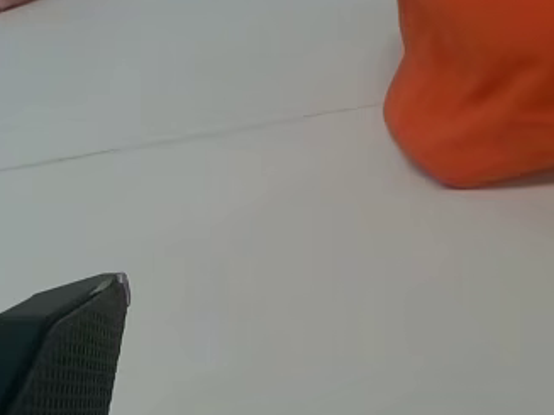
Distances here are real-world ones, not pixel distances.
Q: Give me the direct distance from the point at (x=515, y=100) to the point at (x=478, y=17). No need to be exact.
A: 3 cm
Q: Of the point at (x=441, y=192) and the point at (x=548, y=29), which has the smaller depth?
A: The point at (x=548, y=29)
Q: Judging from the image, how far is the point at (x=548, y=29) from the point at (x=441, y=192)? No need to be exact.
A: 7 cm
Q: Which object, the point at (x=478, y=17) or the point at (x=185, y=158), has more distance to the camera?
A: The point at (x=185, y=158)
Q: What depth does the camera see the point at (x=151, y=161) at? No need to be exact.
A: 31 cm
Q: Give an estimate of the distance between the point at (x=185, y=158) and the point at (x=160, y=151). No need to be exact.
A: 2 cm
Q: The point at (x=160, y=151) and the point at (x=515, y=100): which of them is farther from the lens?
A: The point at (x=160, y=151)
